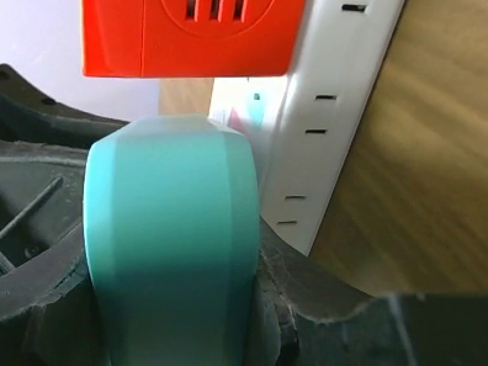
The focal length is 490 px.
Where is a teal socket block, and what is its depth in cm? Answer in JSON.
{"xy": [171, 221], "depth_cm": 8.6}
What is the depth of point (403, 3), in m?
0.123
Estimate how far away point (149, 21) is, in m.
0.123
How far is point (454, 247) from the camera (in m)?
0.110
